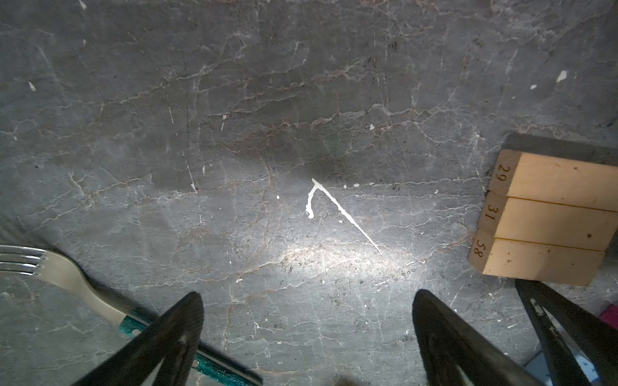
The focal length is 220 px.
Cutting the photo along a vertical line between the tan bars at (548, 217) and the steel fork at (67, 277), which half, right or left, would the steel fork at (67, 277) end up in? left
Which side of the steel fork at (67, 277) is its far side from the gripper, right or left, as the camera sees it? left
